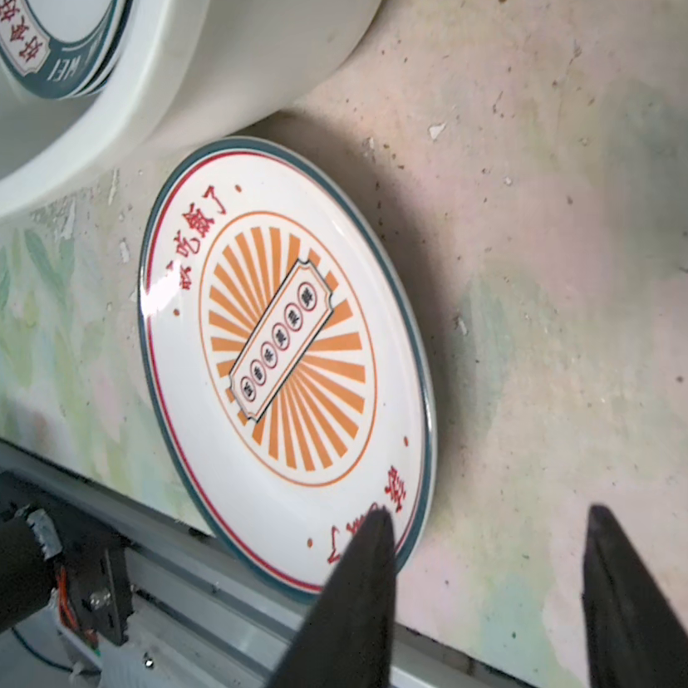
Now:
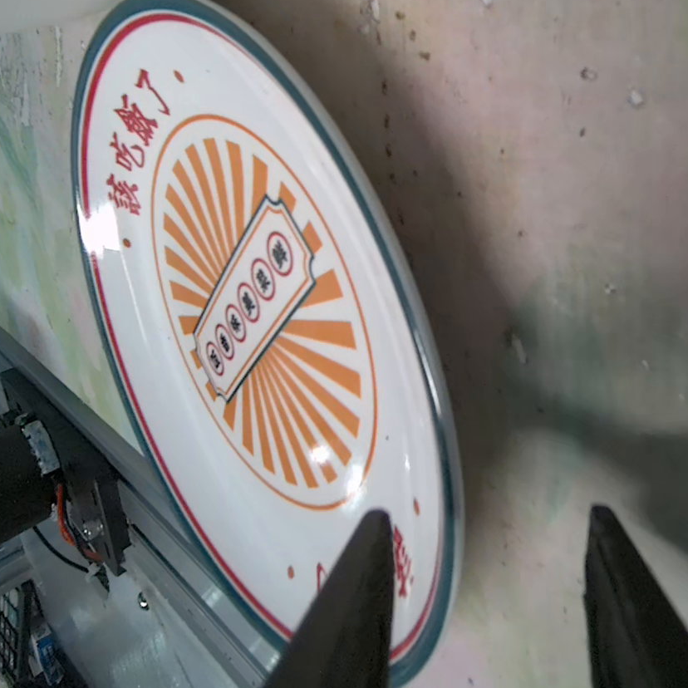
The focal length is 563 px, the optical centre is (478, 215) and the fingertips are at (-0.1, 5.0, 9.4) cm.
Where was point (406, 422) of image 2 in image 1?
[400, 386]
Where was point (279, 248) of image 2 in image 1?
[307, 292]
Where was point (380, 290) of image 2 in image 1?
[385, 302]
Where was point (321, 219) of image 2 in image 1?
[338, 267]
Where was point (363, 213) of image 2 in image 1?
[373, 254]
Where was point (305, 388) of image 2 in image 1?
[323, 388]
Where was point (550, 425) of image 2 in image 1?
[482, 367]
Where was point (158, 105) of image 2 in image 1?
[217, 209]
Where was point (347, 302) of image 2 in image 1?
[356, 318]
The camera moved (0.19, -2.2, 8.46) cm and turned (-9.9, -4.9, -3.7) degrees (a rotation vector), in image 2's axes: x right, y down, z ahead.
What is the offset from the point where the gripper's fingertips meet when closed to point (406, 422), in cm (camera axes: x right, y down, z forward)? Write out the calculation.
Same point in image 1: (400, 386)
Lens distortion: small
With the camera's turn undone = (400, 386) rotated by (9.9, 4.9, 3.7) degrees = (443, 280)
Parallax in y = 280 − 422 = -142 px
Pixels from centre = 280 − 215 = 65 px
Depth = (focal length × move down − pixels from centre × move ahead) / parallax = (563 × (-2.2) − 65 × 8.46) / (-142) = (-1238.6 − 549.9) / (-142) = -1788.5 / (-142) = 12.6 cm
Right of the camera ≈ -1.6 cm
Down from the camera ≈ 4.3 cm
From the fingertips = (right, down, depth) − fingertips = (-1.6, 4.3, 12.6) − (-0.1, 5.0, 9.4) = (-1.5, -0.7, 3.2) cm
Is that point where the fingertips would close? no
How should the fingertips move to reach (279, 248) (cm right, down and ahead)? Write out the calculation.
Same point in image 1: (307, 292)
Lens distortion: small
With the camera's turn undone = (307, 292) rotated by (9.9, 4.9, 3.7) degrees = (358, 184)
Parallax in x = 358 − 279 = 79 px
Pixels from centre = 358 − 478 = -120 px
Depth = (focal length × move right − pixels from centre × move ahead) / parallax = (563 × 0.19 − (-120) × 8.46) / 79 = (106.97 − (-1015.2)) / 79 = 1122.17 / 79 = 14.2 cm
Right of the camera = (x − centre x) × depth / focal length = (279 − 478) × 14.2 / 563 = -5.0 cm
Down from the camera = (y − centre y) × depth / focal length = (248 − 215) × 14.2 / 563 = 0.8 cm
From the fingertips = (right, down, depth) − fingertips = (-5.0, 0.8, 14.2) − (-0.1, 5.0, 9.4) = (-4.9, -4.2, 4.8) cm
Is that point where the fingertips would close? no
